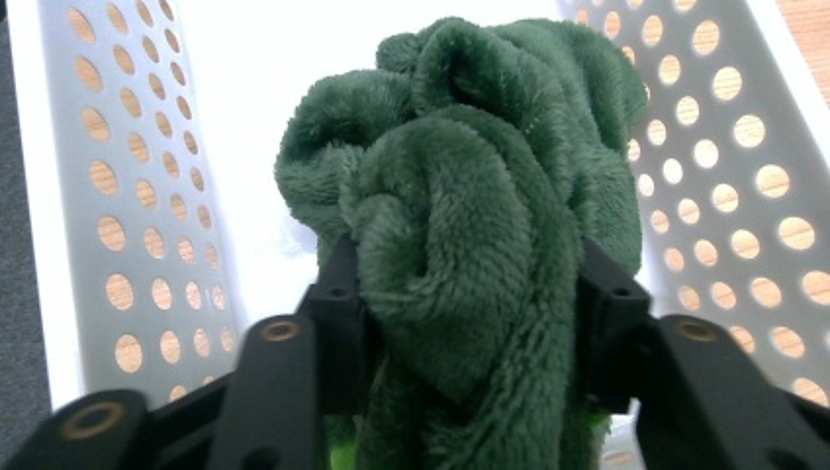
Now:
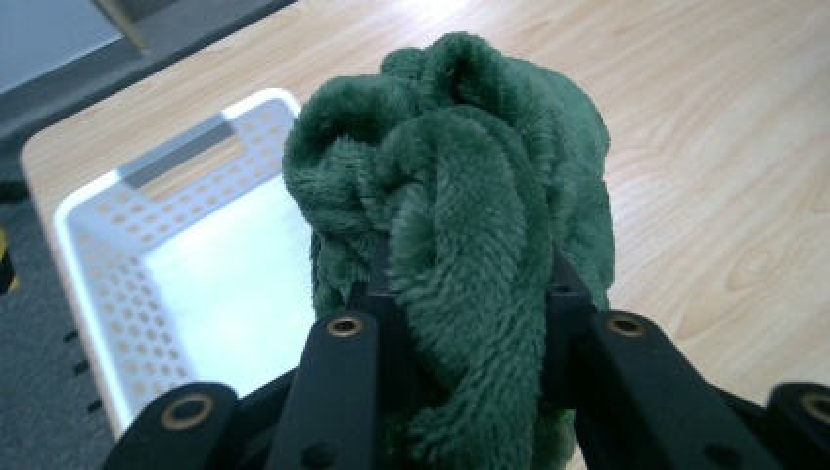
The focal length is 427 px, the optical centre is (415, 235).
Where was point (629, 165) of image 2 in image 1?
out of view
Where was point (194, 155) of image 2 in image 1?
out of view
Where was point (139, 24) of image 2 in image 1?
out of view
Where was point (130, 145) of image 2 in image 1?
out of view
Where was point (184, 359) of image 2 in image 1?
[208, 160]
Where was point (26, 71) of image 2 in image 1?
out of view
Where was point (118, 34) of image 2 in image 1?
out of view
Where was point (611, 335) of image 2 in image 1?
on the gripper
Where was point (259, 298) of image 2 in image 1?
hidden
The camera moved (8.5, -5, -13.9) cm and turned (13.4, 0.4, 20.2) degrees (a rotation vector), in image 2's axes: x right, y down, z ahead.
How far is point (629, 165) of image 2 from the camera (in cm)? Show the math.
Match in image 1: out of view, so can't triangulate
Depth: about 34.4 cm
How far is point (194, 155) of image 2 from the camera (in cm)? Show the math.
Match in image 1: out of view, so can't triangulate
Depth: about 30.0 cm
